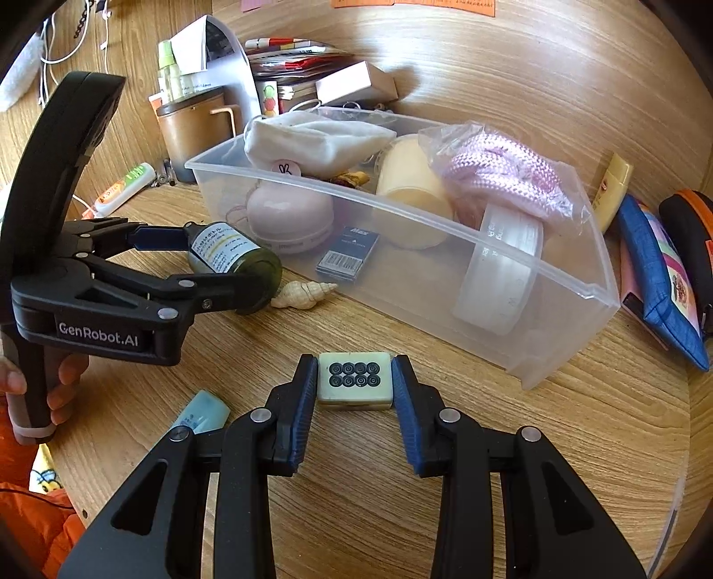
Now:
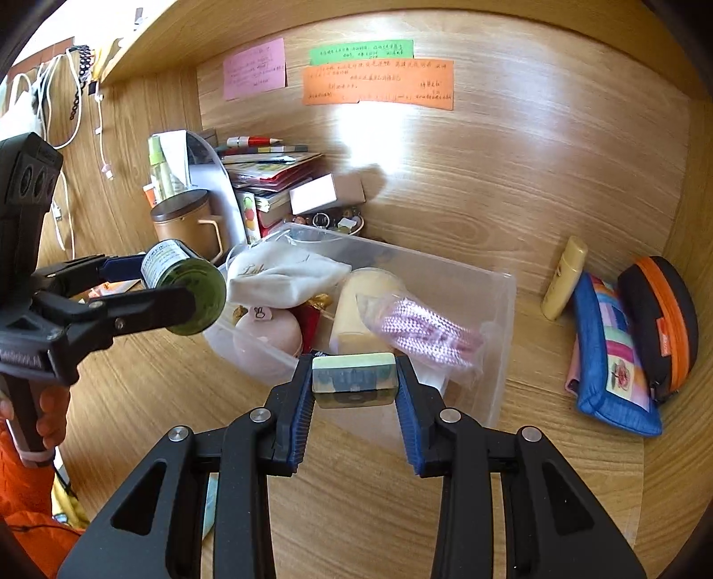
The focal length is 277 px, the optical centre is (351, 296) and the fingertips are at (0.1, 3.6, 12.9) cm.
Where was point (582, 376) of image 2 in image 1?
[644, 284]
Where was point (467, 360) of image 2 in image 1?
[566, 200]
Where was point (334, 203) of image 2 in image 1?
[367, 91]
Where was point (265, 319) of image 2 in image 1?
[292, 179]
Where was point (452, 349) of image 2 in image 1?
[547, 187]
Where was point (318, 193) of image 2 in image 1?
[350, 80]
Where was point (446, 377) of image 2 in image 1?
[542, 226]
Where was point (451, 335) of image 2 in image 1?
[544, 173]
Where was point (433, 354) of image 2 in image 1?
[525, 192]
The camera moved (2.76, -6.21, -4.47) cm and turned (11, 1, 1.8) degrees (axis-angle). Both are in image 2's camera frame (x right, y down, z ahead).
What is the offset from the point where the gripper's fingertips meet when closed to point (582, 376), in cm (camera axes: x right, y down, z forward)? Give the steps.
Same point in image 1: (644, 284)
Lens distortion: too large to triangulate
Depth ≈ 17.0 cm
Right of the camera ≈ 20.1 cm
Down from the camera ≈ 6.9 cm
Offset = (right, down, depth) - fingertips = (20.1, 6.9, 17.0) - (0.1, 3.6, 12.9) = (20.0, 3.3, 4.1) cm
Between the fingers? no
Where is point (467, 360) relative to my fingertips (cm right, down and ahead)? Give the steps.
Same point in image 1: (566, 200)
Lens distortion: too large to triangulate
Depth ≈ 14.1 cm
Right of the camera ≈ 6.4 cm
Down from the camera ≈ 3.6 cm
Offset = (right, down, depth) - fingertips = (6.4, 3.6, 14.1) - (0.1, 3.6, 12.9) = (6.3, 0.0, 1.2) cm
Between the fingers? no
